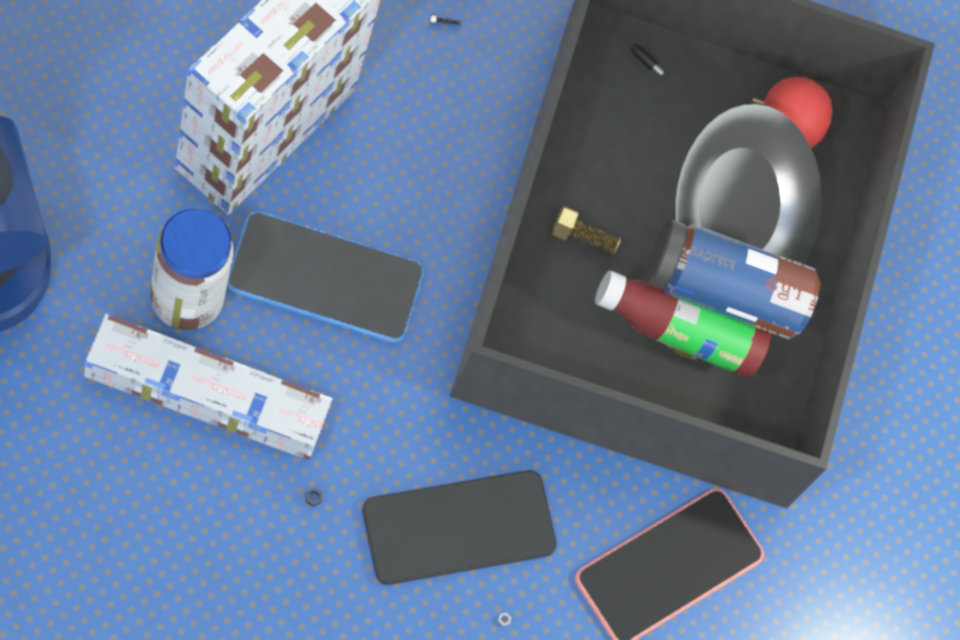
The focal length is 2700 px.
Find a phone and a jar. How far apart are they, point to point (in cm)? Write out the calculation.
Phone: at (458, 527), depth: about 221.6 cm
Jar: at (733, 279), depth: about 218.1 cm
Gap across the image: about 30.1 cm
Depth gap = 221.6 - 218.1 = 3.5 cm
Straight-line distance = sqrt(gap across the image^2 + depth gap^2) = sqrt(30.1^2 + 3.5^2) = 30.3 cm
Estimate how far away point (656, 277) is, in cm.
218.6
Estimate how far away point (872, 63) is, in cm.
235.7
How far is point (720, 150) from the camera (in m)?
2.266
